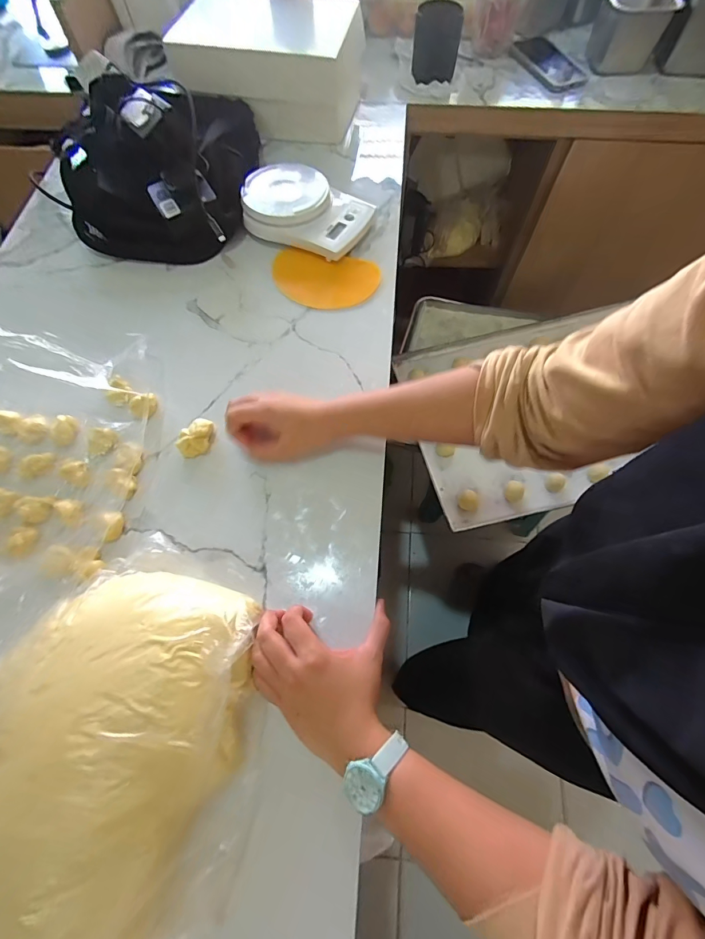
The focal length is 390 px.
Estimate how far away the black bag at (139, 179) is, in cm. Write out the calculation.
Endpoints: (55, 145), (240, 197)
Actual size ≈ 28.9 cm
Apparent size = √((240 - 55)² + (197 - 145)²) = 192 px
Distance = focal length × actual size / apparent size = 390 × 28.9 / 192 = 58.7 cm
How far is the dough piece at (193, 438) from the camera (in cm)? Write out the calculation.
Endpoints: (195, 419), (195, 458)
Actual size ≈ 4.5 cm
Apparent size = 458 - 419 = 39 px
Distance = focal length × actual size / apparent size = 390 × 4.5 / 39 = 45.0 cm
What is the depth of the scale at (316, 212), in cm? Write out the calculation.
Endpoints: (242, 189), (369, 229)
Actual size ≈ 19.6 cm
Apparent size = √((369 - 242)² + (229 - 189)²) = 133 px
Distance = focal length × actual size / apparent size = 390 × 19.6 / 133 = 57.5 cm
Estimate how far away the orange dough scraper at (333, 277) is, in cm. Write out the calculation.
Endpoints: (272, 267), (380, 283)
Actual size ≈ 15.4 cm
Apparent size = √((380 - 272)² + (283 - 267)²) = 109 px
Distance = focal length × actual size / apparent size = 390 × 15.4 / 109 = 55.1 cm
